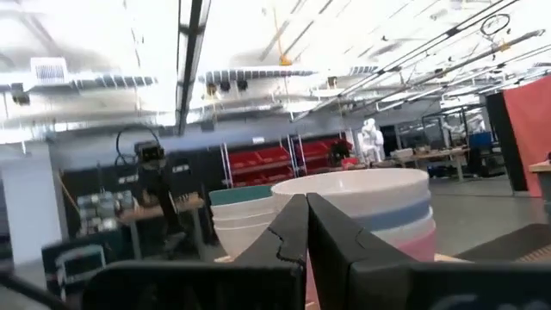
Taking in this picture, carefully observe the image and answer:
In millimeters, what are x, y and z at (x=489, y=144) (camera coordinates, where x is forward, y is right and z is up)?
(5496, 4234, 251)

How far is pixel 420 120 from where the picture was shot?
5.649 metres

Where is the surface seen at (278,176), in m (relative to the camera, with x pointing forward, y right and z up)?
(4.819, 0.025, -0.347)

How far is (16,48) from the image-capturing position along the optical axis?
10.530ft

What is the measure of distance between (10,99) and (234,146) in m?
3.301

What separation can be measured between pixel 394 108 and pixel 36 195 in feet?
21.352

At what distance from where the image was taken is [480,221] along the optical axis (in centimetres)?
337.8

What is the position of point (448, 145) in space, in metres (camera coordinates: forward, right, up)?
(5.533, 3.423, 0.235)

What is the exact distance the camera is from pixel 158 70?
3.930 metres

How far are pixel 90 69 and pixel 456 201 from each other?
230.70 inches

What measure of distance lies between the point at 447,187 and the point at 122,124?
6.355 metres

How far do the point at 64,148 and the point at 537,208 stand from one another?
6.922m

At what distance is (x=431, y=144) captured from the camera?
5.573m

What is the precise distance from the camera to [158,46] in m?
3.576

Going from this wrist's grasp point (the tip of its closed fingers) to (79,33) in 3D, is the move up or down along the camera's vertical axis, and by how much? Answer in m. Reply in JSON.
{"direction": "up", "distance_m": 1.429}

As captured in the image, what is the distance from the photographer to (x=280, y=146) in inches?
199.01

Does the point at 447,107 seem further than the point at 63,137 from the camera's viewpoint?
Yes

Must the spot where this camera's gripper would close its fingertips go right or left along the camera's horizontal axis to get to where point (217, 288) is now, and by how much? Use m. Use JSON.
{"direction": "left", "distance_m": 0.018}

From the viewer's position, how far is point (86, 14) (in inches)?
114.80

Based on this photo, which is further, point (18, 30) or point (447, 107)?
point (447, 107)

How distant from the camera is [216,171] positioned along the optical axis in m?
4.607

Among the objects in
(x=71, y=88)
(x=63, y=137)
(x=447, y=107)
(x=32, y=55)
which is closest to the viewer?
(x=32, y=55)

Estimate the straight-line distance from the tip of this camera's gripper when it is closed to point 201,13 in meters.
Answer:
2.961

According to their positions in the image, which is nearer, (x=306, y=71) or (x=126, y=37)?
(x=126, y=37)

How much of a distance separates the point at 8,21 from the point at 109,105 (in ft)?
5.945

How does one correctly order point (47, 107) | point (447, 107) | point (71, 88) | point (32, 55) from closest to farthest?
point (32, 55) < point (71, 88) < point (47, 107) < point (447, 107)

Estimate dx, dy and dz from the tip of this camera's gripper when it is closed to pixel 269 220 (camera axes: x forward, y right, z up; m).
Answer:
(0.275, -0.020, -0.069)
